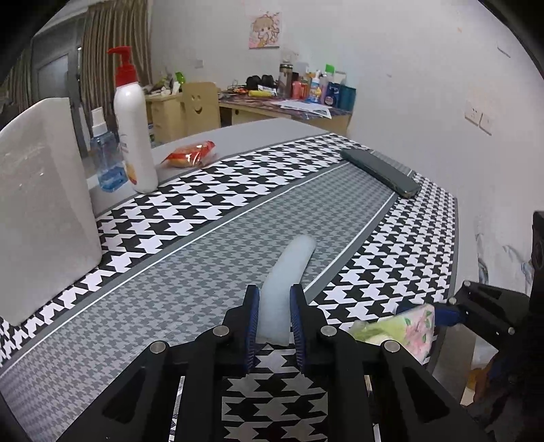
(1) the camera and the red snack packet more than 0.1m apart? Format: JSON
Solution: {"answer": true}
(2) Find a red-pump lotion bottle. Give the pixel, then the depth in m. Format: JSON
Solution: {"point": [134, 133], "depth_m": 0.179}
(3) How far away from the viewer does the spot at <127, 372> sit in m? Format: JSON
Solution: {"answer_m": 0.049}
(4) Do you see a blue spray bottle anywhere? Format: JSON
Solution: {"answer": true}
